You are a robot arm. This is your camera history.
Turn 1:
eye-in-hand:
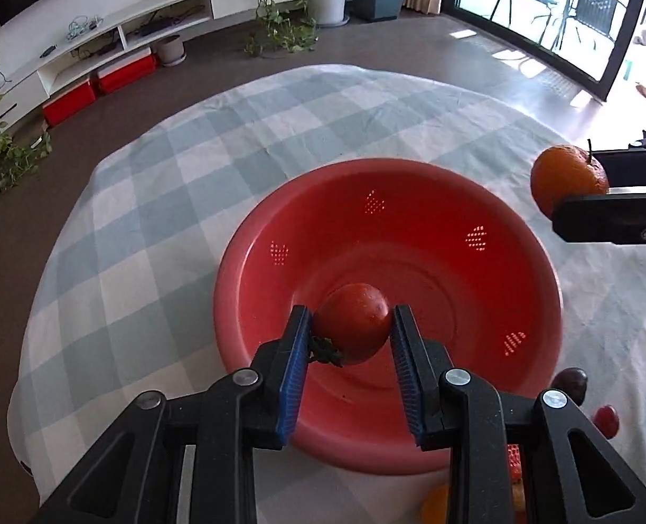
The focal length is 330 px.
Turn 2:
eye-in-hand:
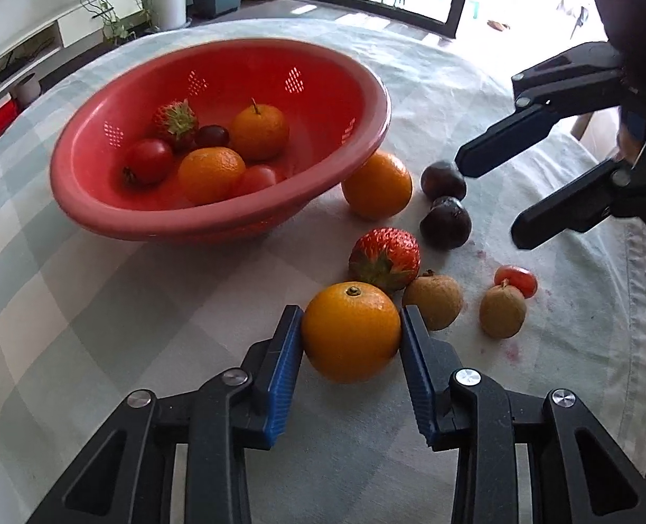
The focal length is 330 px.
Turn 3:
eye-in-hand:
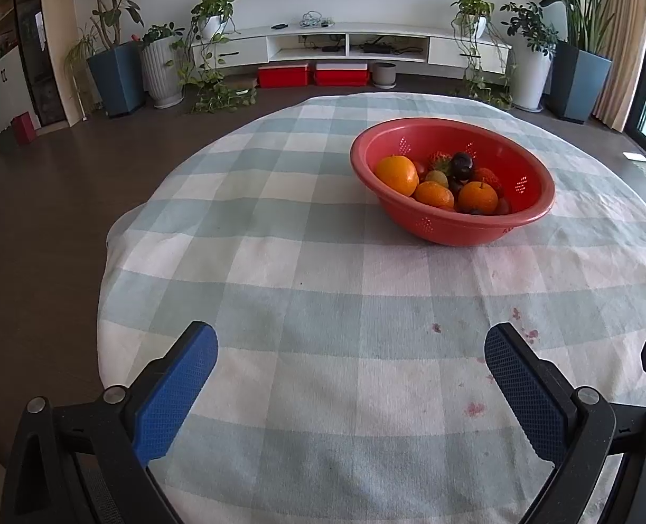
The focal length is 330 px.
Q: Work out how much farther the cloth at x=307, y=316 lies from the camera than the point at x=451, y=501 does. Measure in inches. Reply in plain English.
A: The cloth at x=307, y=316 is 3.8 in farther back.
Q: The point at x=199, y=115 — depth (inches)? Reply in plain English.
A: 68.8 in, roughly.
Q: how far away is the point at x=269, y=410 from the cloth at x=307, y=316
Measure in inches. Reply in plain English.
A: Close to 2.9 in.
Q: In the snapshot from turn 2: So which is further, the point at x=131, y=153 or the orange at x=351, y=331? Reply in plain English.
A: The point at x=131, y=153 is the more distant one.
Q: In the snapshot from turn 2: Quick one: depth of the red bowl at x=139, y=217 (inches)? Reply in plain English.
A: Its depth is about 4.1 in.
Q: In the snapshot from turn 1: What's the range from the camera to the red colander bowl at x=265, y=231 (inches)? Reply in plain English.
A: It's about 8.1 in away.
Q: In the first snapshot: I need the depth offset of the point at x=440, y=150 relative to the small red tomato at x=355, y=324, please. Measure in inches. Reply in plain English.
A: The point at x=440, y=150 sits 8.4 in further back.
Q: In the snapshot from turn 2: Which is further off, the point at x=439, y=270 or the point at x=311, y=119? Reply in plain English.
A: My answer is the point at x=311, y=119.
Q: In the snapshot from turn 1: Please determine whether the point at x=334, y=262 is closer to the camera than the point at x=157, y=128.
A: Yes.
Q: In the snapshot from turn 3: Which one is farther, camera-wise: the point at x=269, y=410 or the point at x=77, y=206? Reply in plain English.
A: My answer is the point at x=77, y=206.
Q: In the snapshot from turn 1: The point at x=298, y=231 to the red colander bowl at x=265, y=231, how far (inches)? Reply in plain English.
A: Around 1.0 in.
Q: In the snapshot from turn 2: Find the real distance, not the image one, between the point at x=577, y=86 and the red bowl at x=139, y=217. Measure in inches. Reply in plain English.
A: Best guess: 8.0 in.
